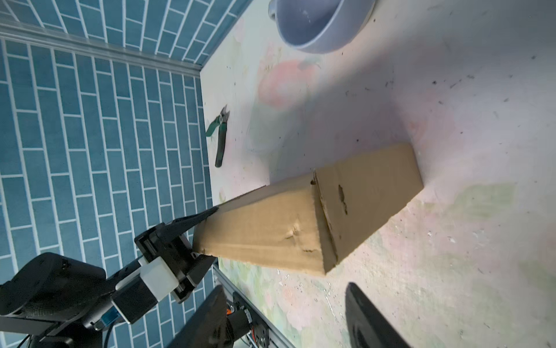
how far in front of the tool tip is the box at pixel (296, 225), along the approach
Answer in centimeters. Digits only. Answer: 3.4
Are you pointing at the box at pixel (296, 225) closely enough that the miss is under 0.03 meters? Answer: yes
